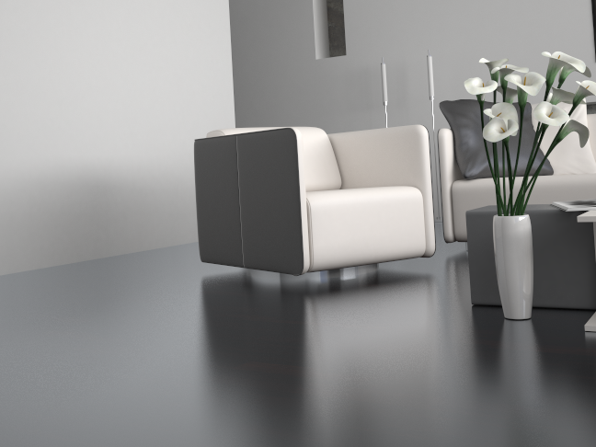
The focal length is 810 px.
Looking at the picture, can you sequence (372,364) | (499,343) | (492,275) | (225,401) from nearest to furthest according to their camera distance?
(225,401) → (372,364) → (499,343) → (492,275)

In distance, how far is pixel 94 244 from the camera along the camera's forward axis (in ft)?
16.1

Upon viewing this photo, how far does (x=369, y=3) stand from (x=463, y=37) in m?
0.92

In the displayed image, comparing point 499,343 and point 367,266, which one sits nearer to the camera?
point 499,343

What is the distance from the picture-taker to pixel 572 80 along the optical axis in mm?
6356

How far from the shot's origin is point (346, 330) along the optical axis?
2.47 m

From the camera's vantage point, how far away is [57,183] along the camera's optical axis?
4627mm

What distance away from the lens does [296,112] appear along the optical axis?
7570 mm

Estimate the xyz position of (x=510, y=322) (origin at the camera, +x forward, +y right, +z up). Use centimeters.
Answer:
(249, 63, -29)

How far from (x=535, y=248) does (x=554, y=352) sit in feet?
2.11

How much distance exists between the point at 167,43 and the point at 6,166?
169cm

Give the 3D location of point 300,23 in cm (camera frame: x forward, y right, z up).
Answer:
(746, 2, 187)

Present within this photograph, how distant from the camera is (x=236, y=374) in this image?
6.53 feet

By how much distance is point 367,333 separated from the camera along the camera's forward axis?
2.41 meters

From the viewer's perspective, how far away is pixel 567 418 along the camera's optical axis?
159 centimetres

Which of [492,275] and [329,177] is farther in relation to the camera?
[329,177]

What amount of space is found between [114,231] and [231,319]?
8.29 feet

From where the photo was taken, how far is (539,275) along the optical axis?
2689mm

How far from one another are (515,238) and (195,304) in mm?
1200

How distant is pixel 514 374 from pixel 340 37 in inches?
238

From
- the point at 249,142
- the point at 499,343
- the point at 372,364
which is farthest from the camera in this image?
the point at 249,142

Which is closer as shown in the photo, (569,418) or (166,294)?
(569,418)

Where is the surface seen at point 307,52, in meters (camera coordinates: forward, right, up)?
(7.46, 0.09, 1.59)
